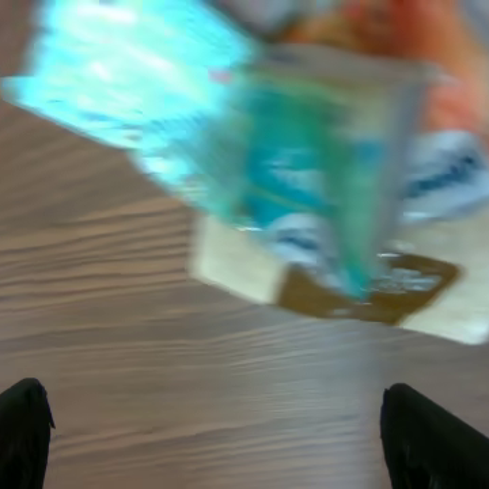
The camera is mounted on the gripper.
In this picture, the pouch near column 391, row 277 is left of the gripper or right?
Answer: right
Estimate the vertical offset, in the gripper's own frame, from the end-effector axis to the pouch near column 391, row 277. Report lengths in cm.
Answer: down by 2.2 cm
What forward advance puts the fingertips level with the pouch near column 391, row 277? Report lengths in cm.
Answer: 9.6 cm
